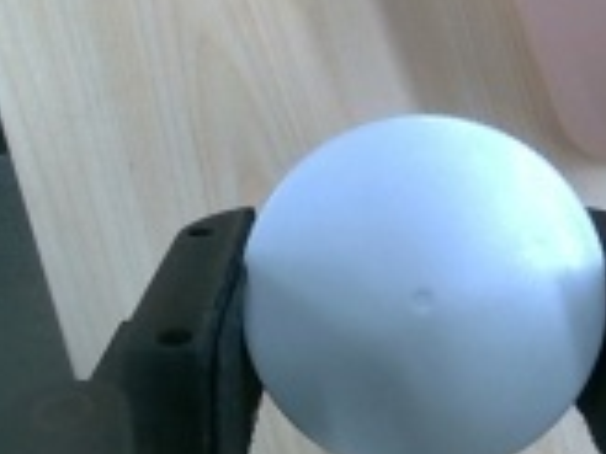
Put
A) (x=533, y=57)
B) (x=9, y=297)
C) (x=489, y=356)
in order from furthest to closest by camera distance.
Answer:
(x=9, y=297) > (x=533, y=57) > (x=489, y=356)

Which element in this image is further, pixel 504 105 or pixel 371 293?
pixel 504 105

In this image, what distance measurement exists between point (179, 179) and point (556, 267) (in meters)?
0.18

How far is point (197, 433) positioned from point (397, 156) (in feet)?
0.12

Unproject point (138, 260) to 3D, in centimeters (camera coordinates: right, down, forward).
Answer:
(-5.1, 1.0, 25.5)

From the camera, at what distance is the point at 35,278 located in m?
0.35

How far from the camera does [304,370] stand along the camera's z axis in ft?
0.29

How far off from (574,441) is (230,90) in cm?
14.9

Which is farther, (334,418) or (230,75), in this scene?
(230,75)

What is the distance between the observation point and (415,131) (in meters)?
0.09

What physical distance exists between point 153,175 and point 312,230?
173 mm

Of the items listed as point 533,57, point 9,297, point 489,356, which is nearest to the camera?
point 489,356

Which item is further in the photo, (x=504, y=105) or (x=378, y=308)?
(x=504, y=105)

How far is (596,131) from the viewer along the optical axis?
223mm

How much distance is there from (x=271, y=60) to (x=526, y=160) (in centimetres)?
16.9

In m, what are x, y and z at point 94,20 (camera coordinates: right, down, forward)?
(-0.065, -0.065, 0.256)

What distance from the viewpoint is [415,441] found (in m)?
0.09

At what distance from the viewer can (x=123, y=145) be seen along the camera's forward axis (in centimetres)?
25.5

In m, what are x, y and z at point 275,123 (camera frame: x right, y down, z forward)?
(-0.008, -0.032, 0.248)

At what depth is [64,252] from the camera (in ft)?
0.85

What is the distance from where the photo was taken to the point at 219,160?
25.1 centimetres

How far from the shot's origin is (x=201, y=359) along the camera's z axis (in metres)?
0.07
